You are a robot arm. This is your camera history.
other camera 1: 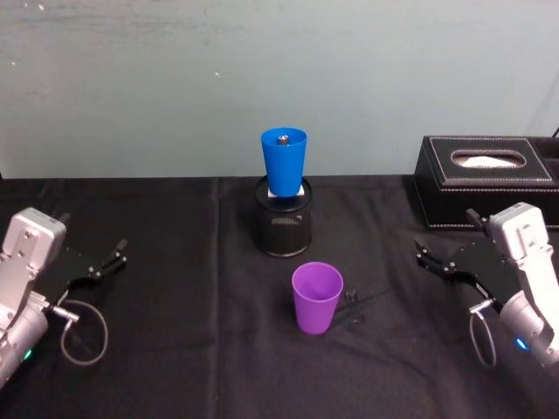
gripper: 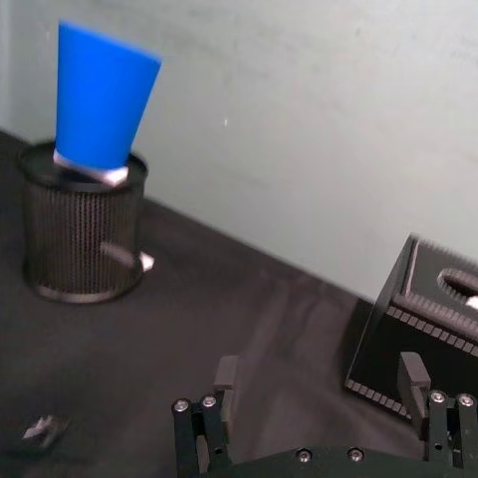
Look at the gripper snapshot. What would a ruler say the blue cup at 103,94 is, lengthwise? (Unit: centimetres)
8.7 cm.

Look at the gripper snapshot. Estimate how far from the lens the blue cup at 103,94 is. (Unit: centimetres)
24.0 cm.

